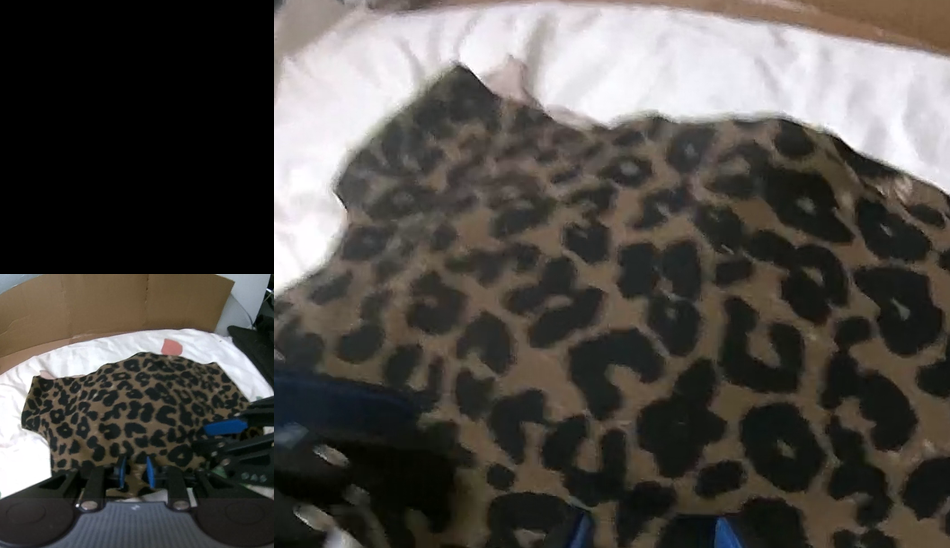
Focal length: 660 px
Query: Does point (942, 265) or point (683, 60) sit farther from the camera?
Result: Point (683, 60) is further away.
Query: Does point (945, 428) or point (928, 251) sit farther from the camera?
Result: Point (928, 251) is further away.
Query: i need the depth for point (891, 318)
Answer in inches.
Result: About 7.2 inches from the camera.
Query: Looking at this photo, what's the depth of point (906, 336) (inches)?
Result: About 7.1 inches.
